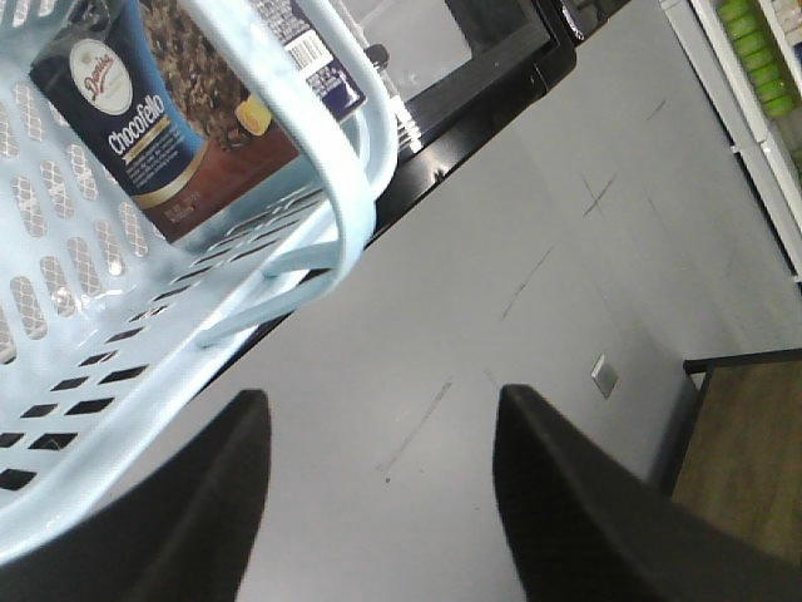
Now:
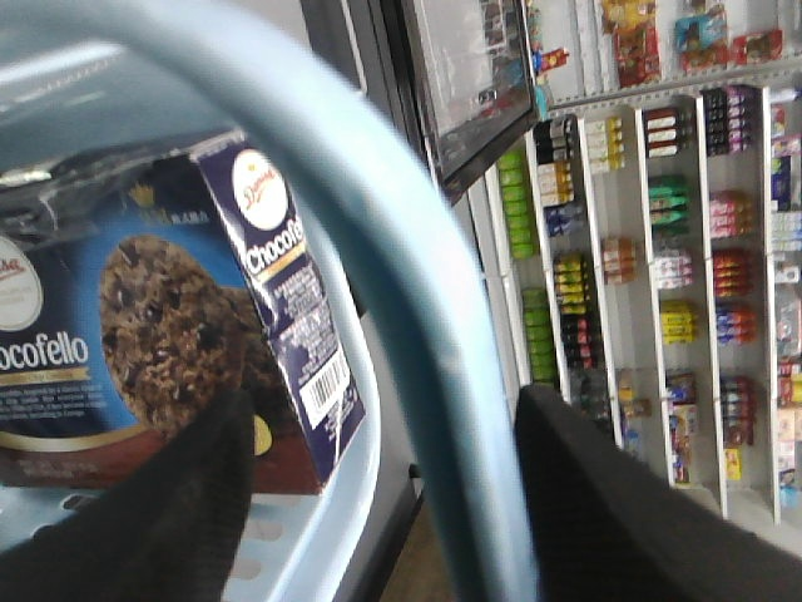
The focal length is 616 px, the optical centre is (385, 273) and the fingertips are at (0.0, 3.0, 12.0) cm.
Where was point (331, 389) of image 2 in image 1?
[306, 61]
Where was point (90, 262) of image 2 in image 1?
[135, 27]
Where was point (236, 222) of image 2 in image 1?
out of view
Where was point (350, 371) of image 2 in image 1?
[329, 51]
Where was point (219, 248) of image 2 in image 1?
out of view
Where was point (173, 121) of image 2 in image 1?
out of view
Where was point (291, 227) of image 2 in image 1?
out of view
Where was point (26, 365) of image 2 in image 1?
[140, 133]
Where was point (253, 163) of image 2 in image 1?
out of view
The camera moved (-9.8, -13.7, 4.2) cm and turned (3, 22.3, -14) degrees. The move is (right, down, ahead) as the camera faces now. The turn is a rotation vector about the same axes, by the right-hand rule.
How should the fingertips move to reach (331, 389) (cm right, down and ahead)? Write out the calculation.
In image 1: (306, 61)
Lens distortion: small
Corrected for the turn = (306, 61) rotated by (-3, -22.3, 14) degrees = (101, 29)
Parallax in y = 29 - 389 = -360 px
Pixels from centre = 29 - 273 = -244 px
Depth = (focal length · move down - pixels from centre · move ahead) / parallax = (616 · (-13.7) - (-244) · 4.2) / (-360) = (-8439.2 - (-1024.8)) / (-360) = -7414.4 / (-360) = 20.6 cm
Right of the camera = (x - centre x) · depth / focal length = (331 - 385) · 20.6 / 616 = -1.8 cm
Down from the camera = (y - centre y) · depth / focal length = (389 - 273) · 20.6 / 616 = 3.9 cm
From the fingertips = (right, down, depth) - fingertips = (-1.8, 3.9, 20.6) - (0.0, 3.0, 12.0) = (-1.8, 0.9, 8.6) cm
Is that point where the fingertips would close? no
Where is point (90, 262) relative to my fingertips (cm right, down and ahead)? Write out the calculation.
In image 1: (135, 27)
Lens distortion: small
Corrected for the turn = (135, 27) rotated by (-3, -22.3, 14) degrees = (-111, -93)
Parallax in y = -93 - 262 = -355 px
Pixels from centre = -93 - 273 = -366 px
Depth = (focal length · move down - pixels from centre · move ahead) / parallax = (616 · (-13.7) - (-366) · 4.2) / (-355) = (-8439.2 - (-1537.2)) / (-355) = -6902 / (-355) = 19.4 cm
Right of the camera = (x - centre x) · depth / focal length = (90 - 385) · 19.4 / 616 = -9.3 cm
Down from the camera = (y - centre y) · depth / focal length = (262 - 273) · 19.4 / 616 = -0.3 cm
From the fingertips = (right, down, depth) - fingertips = (-9.3, -0.3, 19.4) - (0.0, 3.0, 12.0) = (-9.3, -3.3, 7.4) cm
Is that point where the fingertips would close? no
